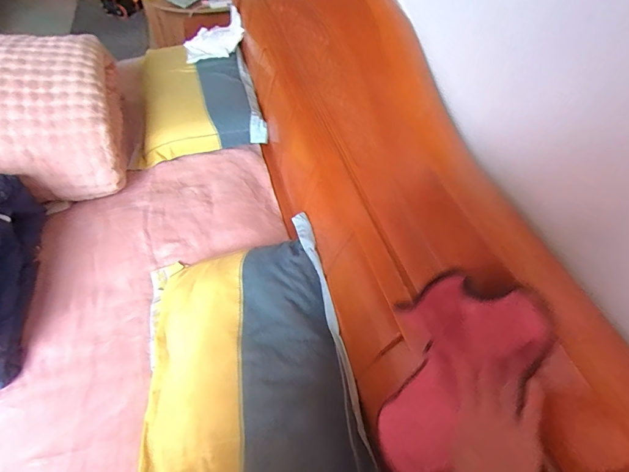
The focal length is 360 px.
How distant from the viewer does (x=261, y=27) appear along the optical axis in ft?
4.008

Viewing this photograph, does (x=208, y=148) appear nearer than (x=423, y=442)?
No

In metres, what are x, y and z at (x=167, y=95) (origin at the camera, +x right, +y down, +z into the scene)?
(-0.479, -0.459, 1.181)

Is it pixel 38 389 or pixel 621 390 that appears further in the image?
pixel 38 389

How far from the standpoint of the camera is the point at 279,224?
100.2 cm

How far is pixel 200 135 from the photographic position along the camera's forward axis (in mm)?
1148

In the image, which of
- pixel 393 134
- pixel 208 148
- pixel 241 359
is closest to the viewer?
pixel 393 134

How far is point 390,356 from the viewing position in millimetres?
577

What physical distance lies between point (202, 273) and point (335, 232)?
0.334 m

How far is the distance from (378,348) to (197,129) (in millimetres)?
892

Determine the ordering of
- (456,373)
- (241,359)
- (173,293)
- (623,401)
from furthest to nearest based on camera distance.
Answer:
(173,293) → (241,359) → (456,373) → (623,401)

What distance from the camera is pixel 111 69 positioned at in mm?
1145

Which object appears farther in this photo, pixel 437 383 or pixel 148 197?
pixel 148 197

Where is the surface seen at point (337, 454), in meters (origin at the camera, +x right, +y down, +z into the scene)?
(0.038, 0.354, 0.586)

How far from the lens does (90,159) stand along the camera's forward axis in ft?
3.093

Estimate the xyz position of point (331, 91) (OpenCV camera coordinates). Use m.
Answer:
(0.036, -0.304, 0.761)

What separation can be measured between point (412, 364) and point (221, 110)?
997mm

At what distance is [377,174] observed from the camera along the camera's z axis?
2.084 ft

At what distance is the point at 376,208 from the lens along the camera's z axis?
2.100 feet

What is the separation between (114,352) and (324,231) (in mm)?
520

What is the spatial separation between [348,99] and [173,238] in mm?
569

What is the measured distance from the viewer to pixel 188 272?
0.867 m

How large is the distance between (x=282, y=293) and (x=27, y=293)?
1.984 ft
